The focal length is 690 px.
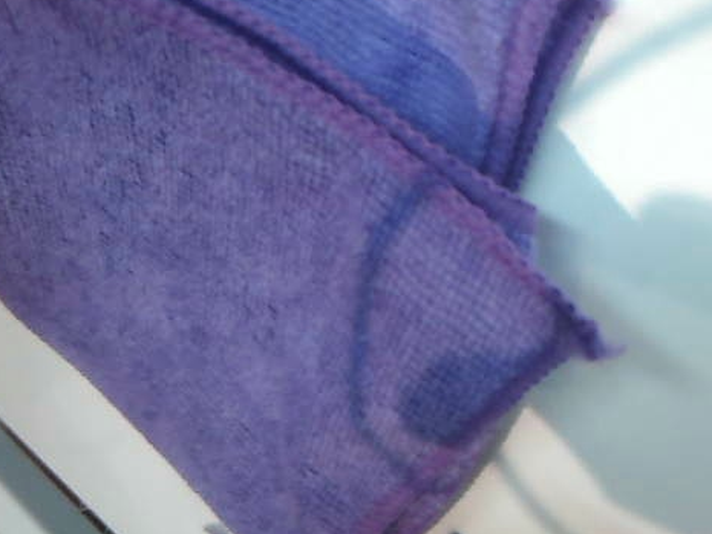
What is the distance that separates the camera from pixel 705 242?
11.3 cm

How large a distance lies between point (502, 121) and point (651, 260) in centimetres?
3.6

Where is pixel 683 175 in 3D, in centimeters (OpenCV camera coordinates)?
(5.4, -1.5, 11.2)

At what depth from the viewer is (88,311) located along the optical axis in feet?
0.68

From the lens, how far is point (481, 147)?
0.419ft

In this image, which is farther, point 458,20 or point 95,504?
point 95,504

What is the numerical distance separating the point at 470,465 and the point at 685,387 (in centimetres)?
5.1

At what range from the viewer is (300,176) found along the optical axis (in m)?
0.15

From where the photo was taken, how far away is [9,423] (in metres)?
0.32

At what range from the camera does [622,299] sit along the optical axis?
12.5cm

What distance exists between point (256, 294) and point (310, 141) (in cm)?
4.4

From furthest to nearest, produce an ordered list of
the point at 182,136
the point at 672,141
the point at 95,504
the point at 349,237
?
1. the point at 95,504
2. the point at 182,136
3. the point at 349,237
4. the point at 672,141

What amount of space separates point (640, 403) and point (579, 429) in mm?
15

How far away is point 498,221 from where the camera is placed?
126 millimetres

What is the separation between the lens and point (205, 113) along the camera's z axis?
0.513 feet

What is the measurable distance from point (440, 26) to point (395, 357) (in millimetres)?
65

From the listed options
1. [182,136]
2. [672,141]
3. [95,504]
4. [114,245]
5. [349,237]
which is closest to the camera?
[672,141]

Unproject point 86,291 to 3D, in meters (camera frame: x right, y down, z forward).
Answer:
(-0.076, 0.007, 0.205)

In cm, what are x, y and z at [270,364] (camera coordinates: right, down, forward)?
(-2.1, 2.4, 17.1)

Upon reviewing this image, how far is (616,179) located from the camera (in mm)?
119

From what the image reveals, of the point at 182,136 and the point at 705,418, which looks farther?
the point at 182,136

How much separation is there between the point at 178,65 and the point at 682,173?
0.348 feet

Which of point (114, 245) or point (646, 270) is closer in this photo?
point (646, 270)
